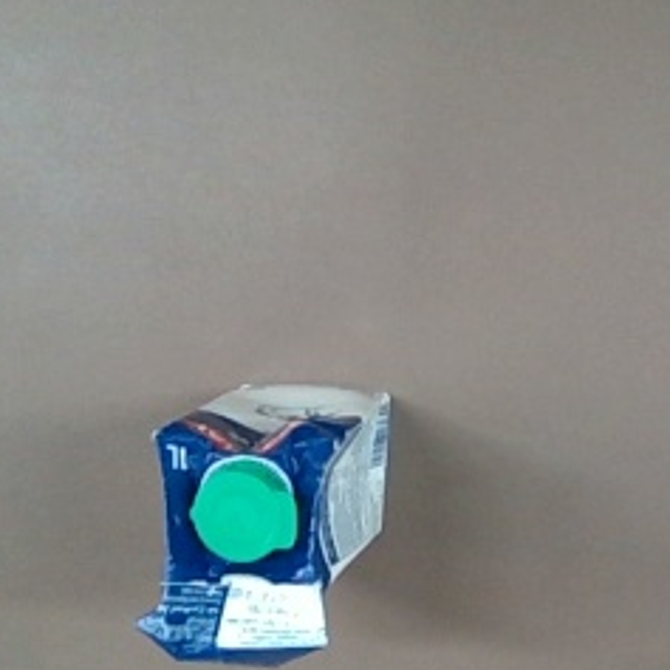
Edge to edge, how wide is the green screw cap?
roughly 1.3 inches

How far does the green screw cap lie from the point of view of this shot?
The green screw cap sits about 13.6 inches away.

